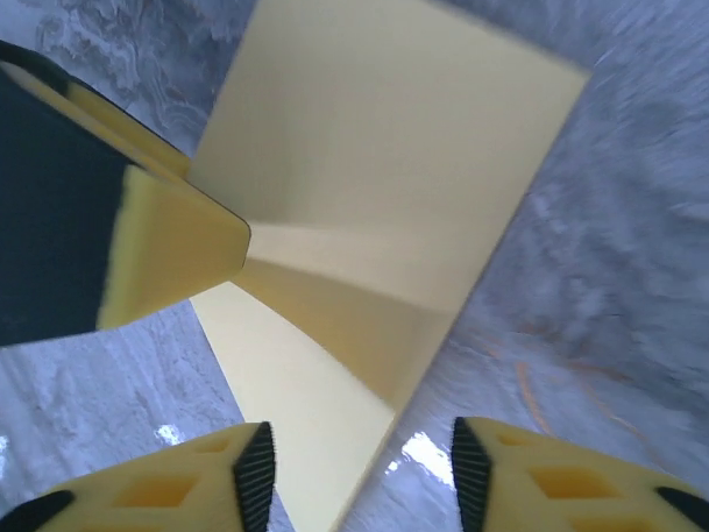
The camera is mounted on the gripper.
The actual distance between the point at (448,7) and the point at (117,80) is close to 175 millimeters.
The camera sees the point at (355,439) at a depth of 164 millimeters.
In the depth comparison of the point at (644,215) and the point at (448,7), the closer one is the point at (644,215).
